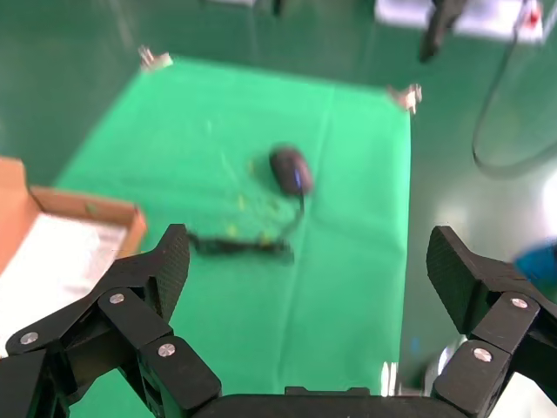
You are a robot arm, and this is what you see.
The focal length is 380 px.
Range to the spot at 402,331 in centimetres?
Answer: approximately 47 cm
how far the spot at 267,315 from the spot at 450,66
(Unit: centimetres)
Answer: approximately 61 cm
camera to the spot at 267,315 distance pls
(Unit: centimetres)
Answer: approximately 49 cm
Which is the closer of the two, the spot at 450,66 or the mouse at 291,168?
Answer: the mouse at 291,168
Does the camera see the spot at 85,34 from a shorter distance than the spot at 266,306?
Answer: no
If I'm looking through this camera, how far away is the spot at 376,313 in centimetres?
Answer: approximately 49 cm
Give the 3D distance separating the mouse at 291,168 and the spot at 266,306. (Unit: centimetres)
Answer: approximately 21 cm
